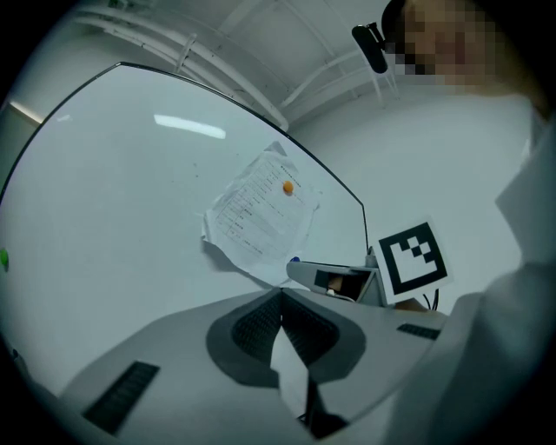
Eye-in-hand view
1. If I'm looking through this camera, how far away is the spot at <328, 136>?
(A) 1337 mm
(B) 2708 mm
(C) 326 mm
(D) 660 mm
(A)
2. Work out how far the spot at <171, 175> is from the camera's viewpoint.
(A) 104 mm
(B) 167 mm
(B)
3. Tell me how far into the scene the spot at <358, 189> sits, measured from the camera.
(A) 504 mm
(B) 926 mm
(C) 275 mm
(B)
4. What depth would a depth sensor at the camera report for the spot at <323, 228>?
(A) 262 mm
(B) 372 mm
(B)
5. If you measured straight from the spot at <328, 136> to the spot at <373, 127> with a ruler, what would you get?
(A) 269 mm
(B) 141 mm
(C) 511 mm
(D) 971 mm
(C)
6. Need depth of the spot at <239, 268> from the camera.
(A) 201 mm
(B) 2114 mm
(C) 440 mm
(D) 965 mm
(A)
